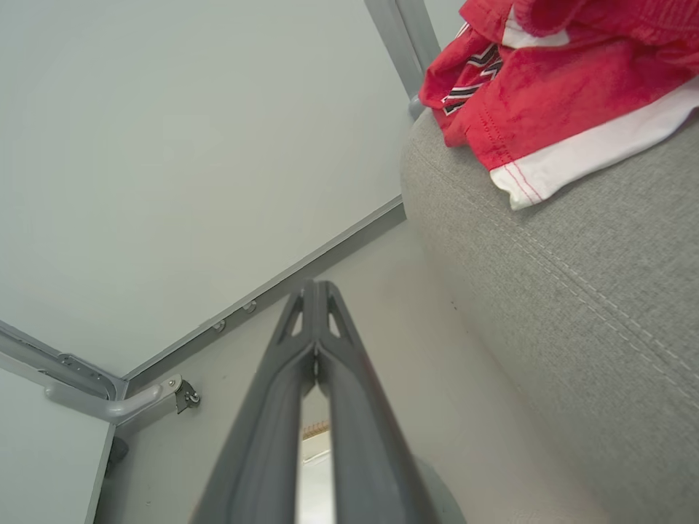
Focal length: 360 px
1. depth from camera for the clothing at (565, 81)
Approx. 22.8cm
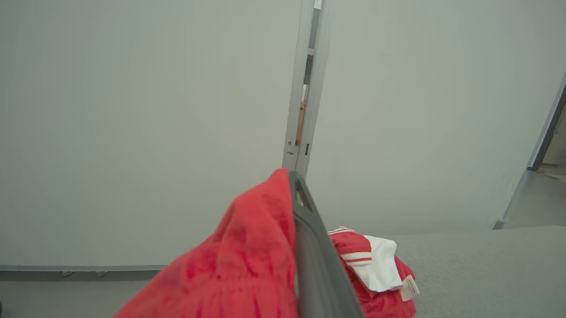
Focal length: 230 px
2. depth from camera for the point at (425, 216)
Approx. 81.6cm
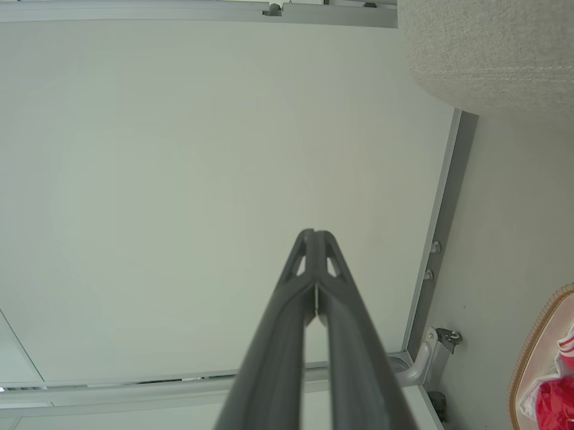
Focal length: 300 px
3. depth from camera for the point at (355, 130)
Approx. 66.3cm
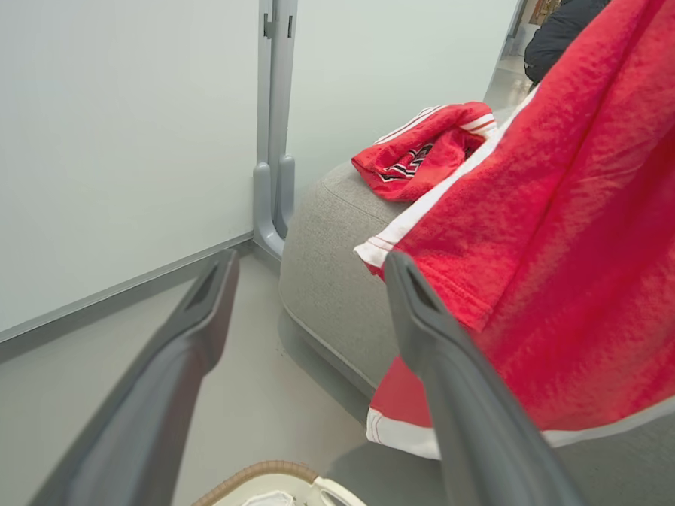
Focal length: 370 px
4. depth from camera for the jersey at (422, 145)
Approx. 46.7cm
